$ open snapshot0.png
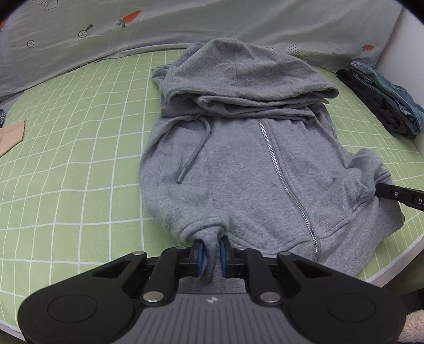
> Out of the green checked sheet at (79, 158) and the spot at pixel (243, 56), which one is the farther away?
the spot at pixel (243, 56)
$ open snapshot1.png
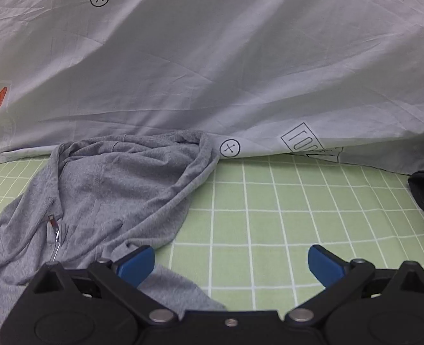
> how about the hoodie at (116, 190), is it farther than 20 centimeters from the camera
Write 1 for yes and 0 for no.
1
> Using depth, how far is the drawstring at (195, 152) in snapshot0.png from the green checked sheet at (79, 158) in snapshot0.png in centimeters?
17.4 centimeters
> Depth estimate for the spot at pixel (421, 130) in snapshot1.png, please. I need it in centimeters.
24.0 centimeters
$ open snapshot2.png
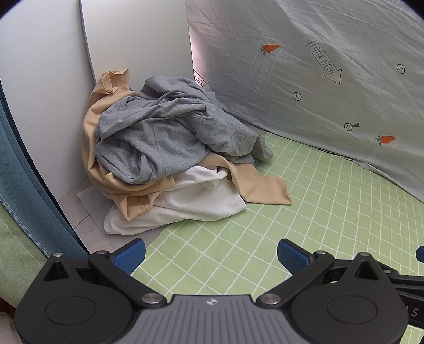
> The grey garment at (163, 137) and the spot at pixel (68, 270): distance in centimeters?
32.2 centimeters
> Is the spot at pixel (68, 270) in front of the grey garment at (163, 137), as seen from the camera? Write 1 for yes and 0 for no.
1
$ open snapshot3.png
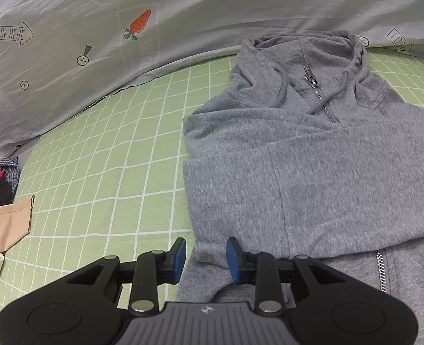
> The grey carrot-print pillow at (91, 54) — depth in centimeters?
34.3 centimeters
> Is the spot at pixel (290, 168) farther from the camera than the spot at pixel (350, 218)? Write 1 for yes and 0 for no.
1
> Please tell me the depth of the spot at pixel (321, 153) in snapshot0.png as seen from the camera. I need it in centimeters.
28.1 centimeters
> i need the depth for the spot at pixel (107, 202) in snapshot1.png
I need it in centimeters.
26.0 centimeters
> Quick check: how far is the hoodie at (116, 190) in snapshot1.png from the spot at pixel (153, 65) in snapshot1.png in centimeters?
16.6 centimeters
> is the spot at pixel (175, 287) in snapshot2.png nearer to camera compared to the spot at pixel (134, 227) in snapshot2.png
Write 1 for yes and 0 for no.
1
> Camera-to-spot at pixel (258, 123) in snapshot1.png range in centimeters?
30.6 centimeters
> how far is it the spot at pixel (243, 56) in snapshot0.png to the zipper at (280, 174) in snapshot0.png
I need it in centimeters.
24.4 centimeters
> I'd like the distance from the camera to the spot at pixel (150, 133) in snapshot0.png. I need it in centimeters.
26.3 centimeters
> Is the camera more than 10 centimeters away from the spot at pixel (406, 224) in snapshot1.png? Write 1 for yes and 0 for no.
1
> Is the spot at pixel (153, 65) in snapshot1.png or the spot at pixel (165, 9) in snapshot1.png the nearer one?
the spot at pixel (165, 9) in snapshot1.png
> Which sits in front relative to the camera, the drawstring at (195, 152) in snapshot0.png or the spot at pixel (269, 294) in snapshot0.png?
the spot at pixel (269, 294) in snapshot0.png
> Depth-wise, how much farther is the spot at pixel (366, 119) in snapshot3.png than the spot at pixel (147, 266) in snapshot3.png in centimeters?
10.6 centimeters
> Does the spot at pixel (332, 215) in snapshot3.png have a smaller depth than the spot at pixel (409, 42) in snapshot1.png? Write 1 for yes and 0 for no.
1
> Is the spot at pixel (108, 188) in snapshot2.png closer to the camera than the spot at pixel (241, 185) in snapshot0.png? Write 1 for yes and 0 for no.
0
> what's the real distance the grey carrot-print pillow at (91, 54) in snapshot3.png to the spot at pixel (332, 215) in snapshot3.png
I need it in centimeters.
48.1 centimeters
